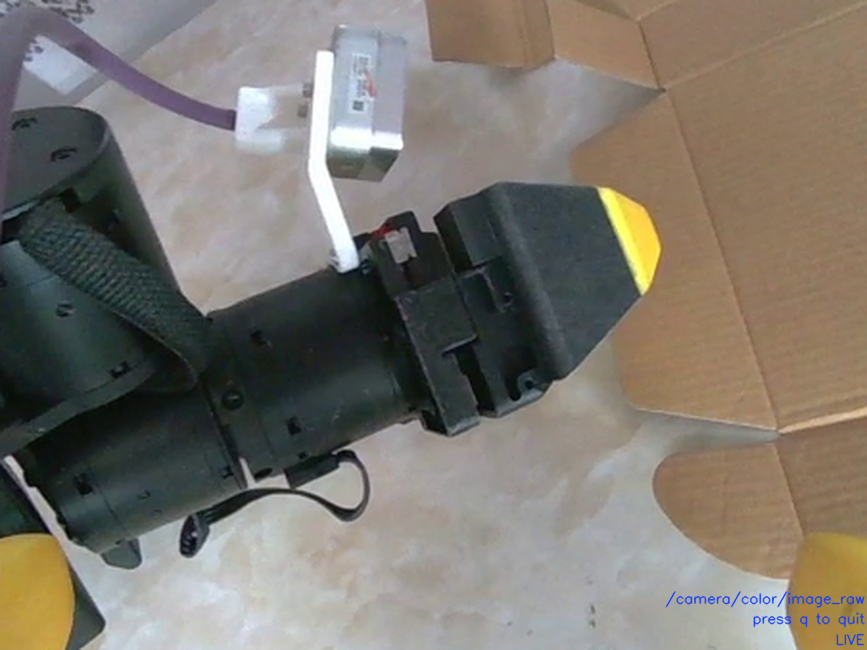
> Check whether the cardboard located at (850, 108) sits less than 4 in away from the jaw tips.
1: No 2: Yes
1: No
